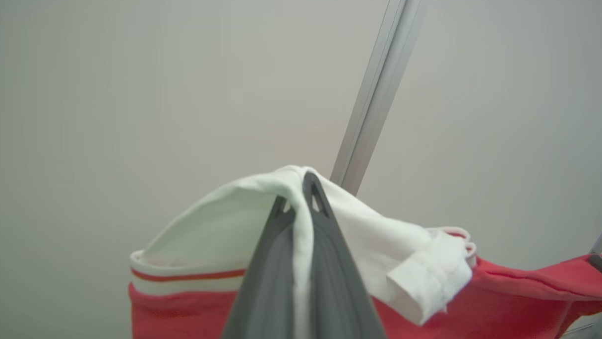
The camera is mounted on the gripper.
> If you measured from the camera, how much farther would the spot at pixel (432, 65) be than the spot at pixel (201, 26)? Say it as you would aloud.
four inches
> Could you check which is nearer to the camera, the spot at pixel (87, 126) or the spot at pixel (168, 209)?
the spot at pixel (87, 126)
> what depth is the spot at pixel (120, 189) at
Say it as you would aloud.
fourteen inches
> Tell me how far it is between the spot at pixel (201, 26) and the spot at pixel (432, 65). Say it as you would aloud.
fifteen inches
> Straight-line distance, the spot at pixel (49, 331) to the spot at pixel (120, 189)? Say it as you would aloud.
twelve inches
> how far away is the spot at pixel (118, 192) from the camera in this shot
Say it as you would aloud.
fourteen inches
